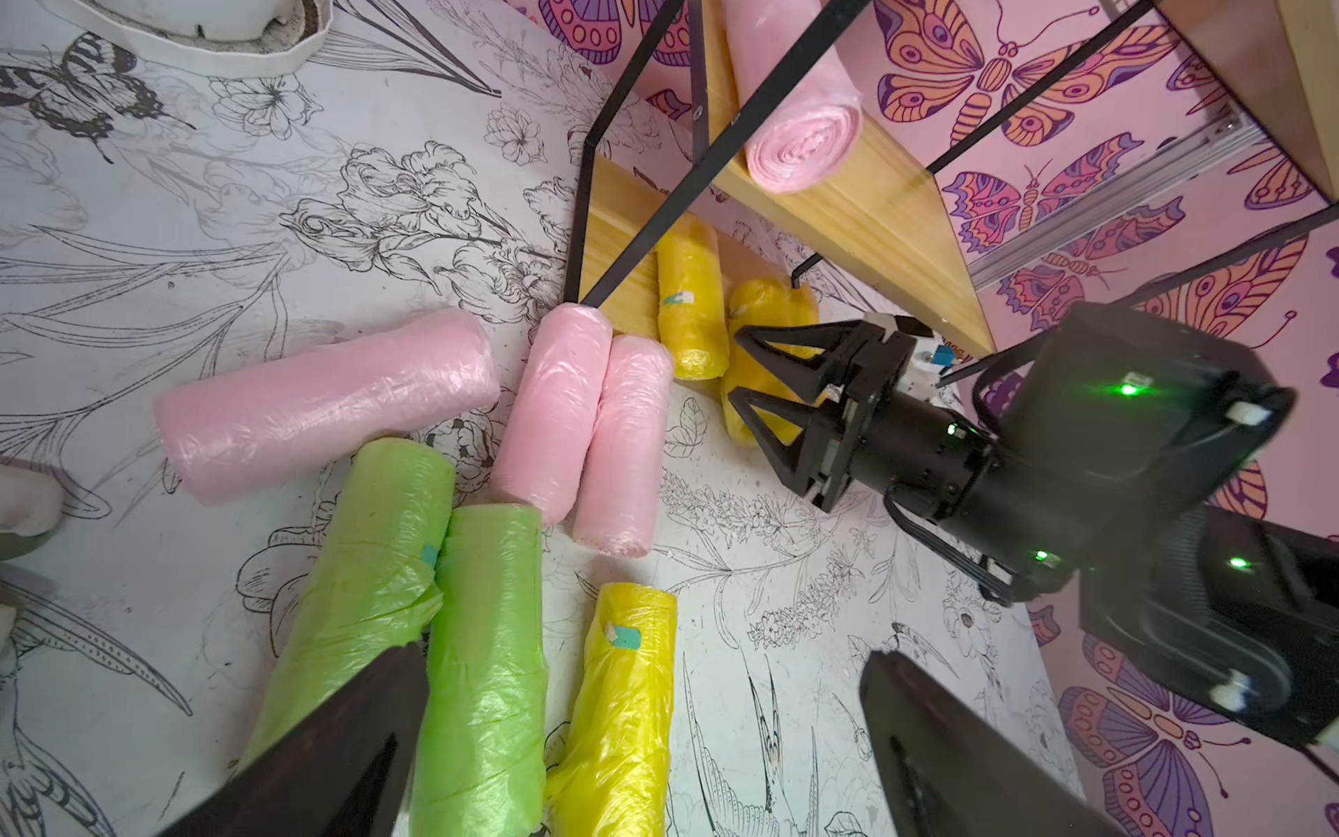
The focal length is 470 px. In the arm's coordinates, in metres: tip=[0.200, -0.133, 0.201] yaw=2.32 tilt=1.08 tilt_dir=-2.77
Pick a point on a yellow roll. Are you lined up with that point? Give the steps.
Yellow roll: pixel (607, 789)
Where the gripper would land if it went straight down: (451, 677)
Gap right in the picture ≈ 0.082 m
Gap up in the picture ≈ -0.044 m
Picture right, in the arm's axes = (cos(yaw), sin(yaw)) = (cos(2.32), sin(2.32)) = (-0.681, 0.732)
Picture up, in the arm's axes = (-sin(yaw), cos(yaw)) = (-0.732, -0.681)
Move = gap right × picture right + gap up × picture up = 0.082 × (-0.681, 0.732) + (-0.044) × (-0.732, -0.681) = (-0.024, 0.090) m
New position = tip + move = (0.200, -0.133) + (-0.024, 0.090) = (0.176, -0.043) m
Distance to move = √((-0.024)² + 0.090²) = 0.093 m
Lined up (within 0.02 m)? 0.093 ≥ 0.02, so no
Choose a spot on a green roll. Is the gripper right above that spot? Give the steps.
Green roll: pixel (374, 597)
Where the gripper would land if it went straight down: (451, 677)
Gap right in the picture ≈ -0.039 m
Gap up in the picture ≈ 0.028 m
Picture right, in the arm's axes = (cos(yaw), sin(yaw)) = (cos(2.32), sin(2.32)) = (-0.681, 0.732)
Picture up, in the arm's axes = (-sin(yaw), cos(yaw)) = (-0.732, -0.681)
Move = gap right × picture right + gap up × picture up = -0.039 × (-0.681, 0.732) + 0.028 × (-0.732, -0.681) = (0.006, -0.048) m
New position = tip + move = (0.200, -0.133) + (0.006, -0.048) = (0.206, -0.181) m
Distance to move = √(0.006² + (-0.048)²) = 0.048 m
Lined up (within 0.02 m)? 0.048 ≥ 0.02, so no
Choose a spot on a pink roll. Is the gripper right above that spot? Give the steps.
Pink roll: pixel (253, 425)
Where the gripper would land if it went straight down: (451, 677)
Gap right in the picture ≈ -0.098 m
Gap up in the picture ≈ 0.088 m
Picture right, in the arm's axes = (cos(yaw), sin(yaw)) = (cos(2.32), sin(2.32)) = (-0.681, 0.732)
Picture up, in the arm's axes = (-sin(yaw), cos(yaw)) = (-0.732, -0.681)
Move = gap right × picture right + gap up × picture up = -0.098 × (-0.681, 0.732) + 0.088 × (-0.732, -0.681) = (0.002, -0.132) m
New position = tip + move = (0.200, -0.133) + (0.002, -0.132) = (0.202, -0.265) m
Distance to move = √(0.002² + (-0.132)²) = 0.132 m
Lined up (within 0.02 m)? 0.132 ≥ 0.02, so no
